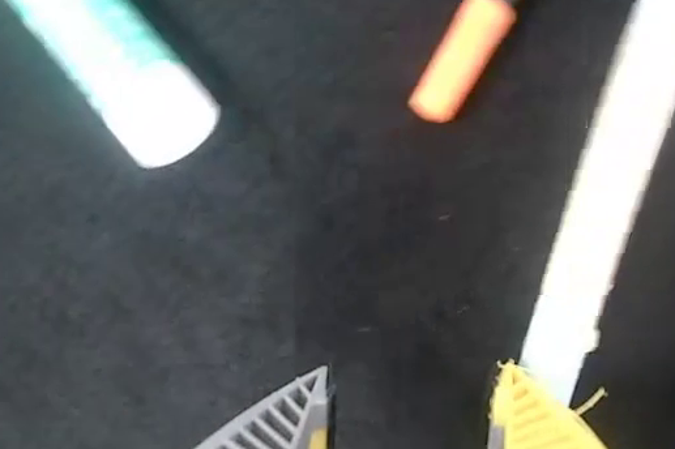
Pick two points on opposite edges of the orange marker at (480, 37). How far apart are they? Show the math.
Physical span ≈ 1.1 cm
Edge pixels: (452, 21), (496, 47)
Span in the image = √((496 − 452)² + (47 − 21)²) = 51 px
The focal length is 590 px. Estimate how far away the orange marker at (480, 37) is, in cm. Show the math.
Distance from the camera = focal length × physical span ÷ span in the image = 590 × 1.1 ÷ 51 = 12.7 cm
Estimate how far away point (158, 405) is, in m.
0.149
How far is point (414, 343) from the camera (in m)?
0.139
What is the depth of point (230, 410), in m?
0.147
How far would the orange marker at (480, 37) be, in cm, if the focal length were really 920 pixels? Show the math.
Distance from the camera = focal length × physical span ÷ span in the image = 920 × 1.1 ÷ 51 = 19.8 cm
